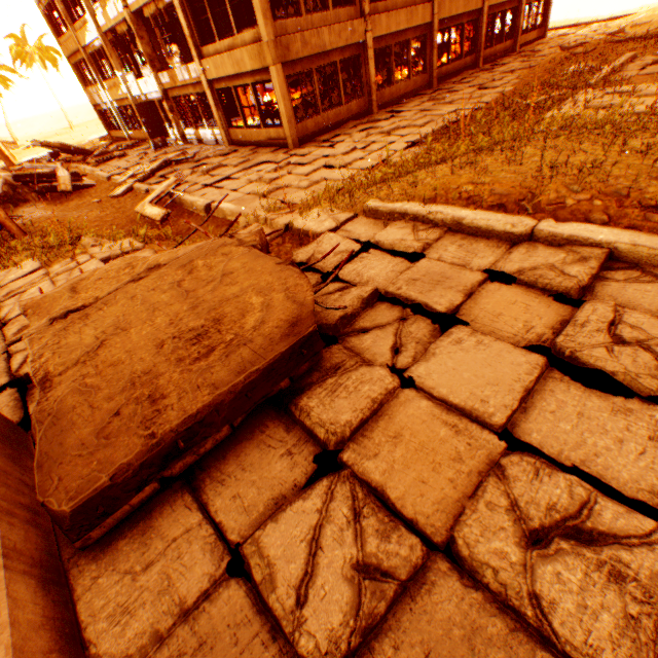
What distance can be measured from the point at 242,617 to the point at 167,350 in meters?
1.94

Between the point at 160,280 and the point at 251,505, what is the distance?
9.04 ft

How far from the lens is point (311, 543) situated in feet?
6.12

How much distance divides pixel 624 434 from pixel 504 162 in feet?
14.6

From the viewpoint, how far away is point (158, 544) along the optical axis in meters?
2.07

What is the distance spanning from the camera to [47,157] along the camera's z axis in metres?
22.2

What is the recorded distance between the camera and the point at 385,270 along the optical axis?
156 inches

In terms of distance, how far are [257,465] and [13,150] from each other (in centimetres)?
5521

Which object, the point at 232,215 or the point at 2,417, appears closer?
the point at 2,417

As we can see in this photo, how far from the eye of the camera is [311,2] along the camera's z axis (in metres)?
21.3

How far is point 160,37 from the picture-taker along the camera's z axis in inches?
607

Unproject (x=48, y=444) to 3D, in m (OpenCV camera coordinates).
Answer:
(-1.93, 0.80, 2.26)

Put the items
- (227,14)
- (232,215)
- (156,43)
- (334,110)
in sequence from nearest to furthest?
(232,215)
(334,110)
(156,43)
(227,14)

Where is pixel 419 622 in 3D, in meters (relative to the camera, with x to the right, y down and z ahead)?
(0.45, 1.44, 1.61)

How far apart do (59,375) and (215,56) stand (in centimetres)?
1579

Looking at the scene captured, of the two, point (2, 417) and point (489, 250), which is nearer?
point (2, 417)

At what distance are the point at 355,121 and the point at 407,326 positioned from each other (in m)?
14.6

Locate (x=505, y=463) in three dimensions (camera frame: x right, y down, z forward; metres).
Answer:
(1.08, 0.82, 2.01)

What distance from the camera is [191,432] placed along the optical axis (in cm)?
226

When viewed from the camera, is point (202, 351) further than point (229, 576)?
Yes

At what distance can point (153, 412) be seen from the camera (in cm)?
230

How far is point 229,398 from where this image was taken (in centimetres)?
232

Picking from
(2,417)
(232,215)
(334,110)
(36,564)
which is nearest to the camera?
(36,564)
